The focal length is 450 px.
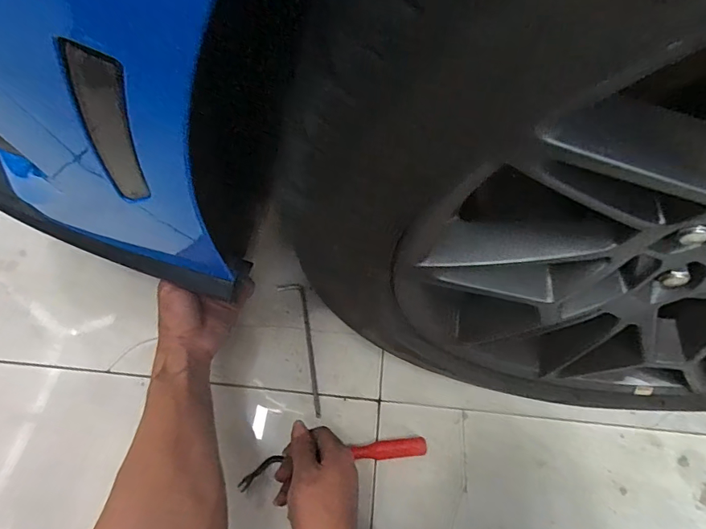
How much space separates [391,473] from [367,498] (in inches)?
1.57

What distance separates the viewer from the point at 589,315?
1.280 feet

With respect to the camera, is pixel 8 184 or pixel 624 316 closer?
pixel 624 316

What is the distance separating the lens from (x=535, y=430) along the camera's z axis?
0.555m

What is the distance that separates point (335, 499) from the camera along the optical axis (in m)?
0.385

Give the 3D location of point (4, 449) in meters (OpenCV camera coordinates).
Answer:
(-0.453, 0.241, 0.591)

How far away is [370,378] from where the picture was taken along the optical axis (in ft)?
1.920

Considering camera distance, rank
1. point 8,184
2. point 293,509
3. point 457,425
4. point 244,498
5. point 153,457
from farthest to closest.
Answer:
point 457,425 > point 244,498 > point 8,184 > point 293,509 > point 153,457

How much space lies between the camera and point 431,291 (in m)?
0.418

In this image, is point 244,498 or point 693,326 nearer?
point 693,326

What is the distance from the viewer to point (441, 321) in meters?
0.431

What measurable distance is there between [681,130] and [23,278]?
0.766 meters

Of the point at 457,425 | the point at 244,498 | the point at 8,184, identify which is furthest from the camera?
the point at 457,425

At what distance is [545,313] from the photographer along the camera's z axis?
352 millimetres

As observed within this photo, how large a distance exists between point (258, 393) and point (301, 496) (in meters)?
0.179

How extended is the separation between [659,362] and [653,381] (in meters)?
0.093

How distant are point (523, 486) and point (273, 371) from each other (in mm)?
327

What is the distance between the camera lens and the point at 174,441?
14.25 inches

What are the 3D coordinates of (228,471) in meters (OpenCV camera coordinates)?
(-0.140, 0.234, 0.512)

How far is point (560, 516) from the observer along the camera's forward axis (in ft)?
1.687

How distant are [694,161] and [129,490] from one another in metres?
0.401

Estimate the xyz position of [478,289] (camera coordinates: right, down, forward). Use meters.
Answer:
(0.092, 0.019, 0.332)

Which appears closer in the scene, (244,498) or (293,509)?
(293,509)
